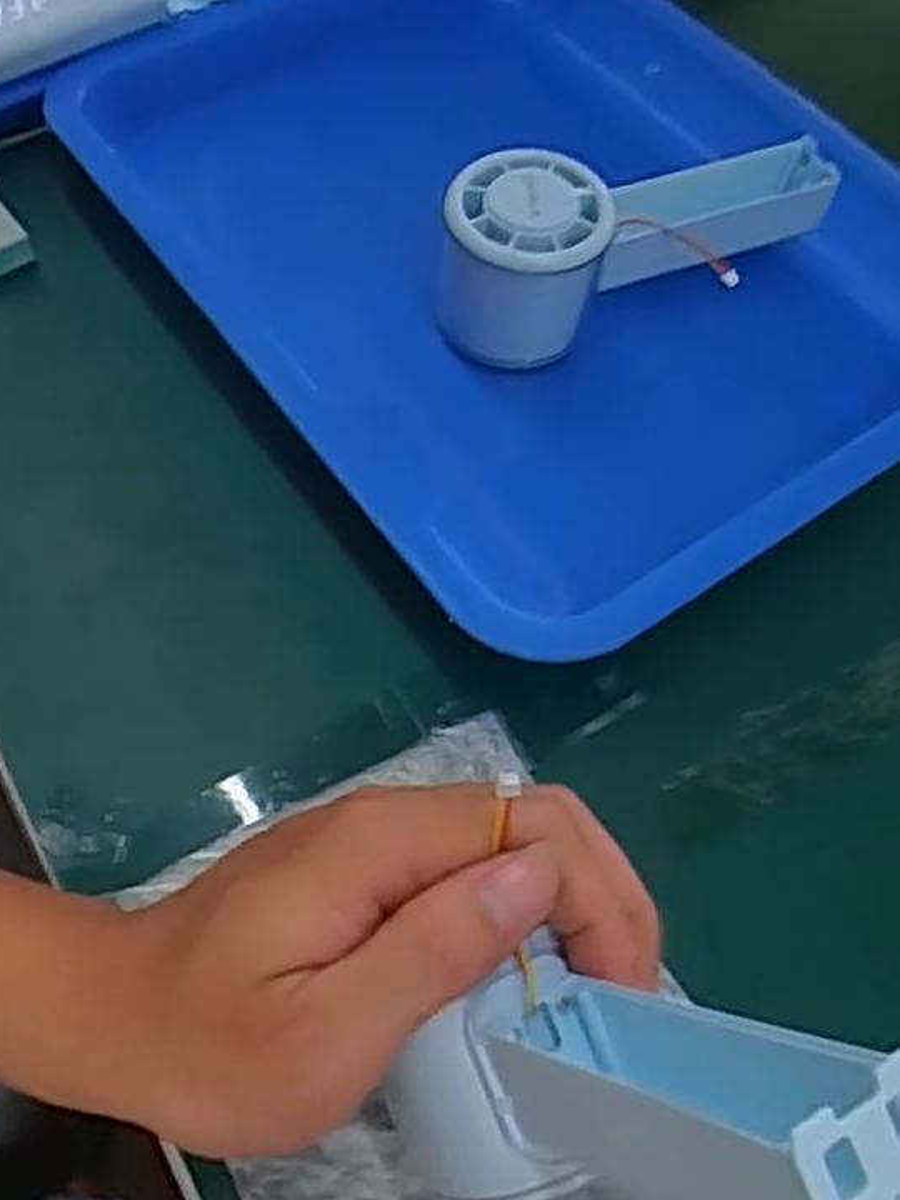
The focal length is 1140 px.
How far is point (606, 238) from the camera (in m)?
0.398
